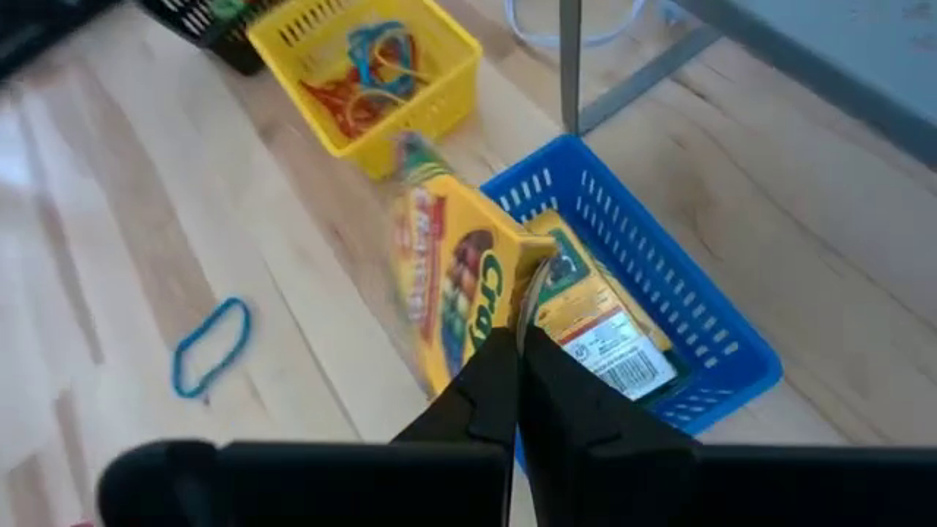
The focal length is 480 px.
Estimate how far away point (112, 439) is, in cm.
31.2
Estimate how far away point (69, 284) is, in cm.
37.2
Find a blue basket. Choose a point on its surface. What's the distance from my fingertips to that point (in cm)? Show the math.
Where the fingertips would meet: at (514, 345), depth ≈ 10.9 cm
Blue basket: at (561, 180), depth ≈ 27.2 cm
Forward = object depth - fingertip depth = 27.2 - 10.9 = 16.3 cm
Right of the fingertips ≈ 4.3 cm
Down from the fingertips ≈ -6.6 cm
Distance = √(forward² + right² + down²) = √(16.3² + 4.3² + (-6.6)²) = 18.1 cm
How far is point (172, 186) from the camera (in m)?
0.388
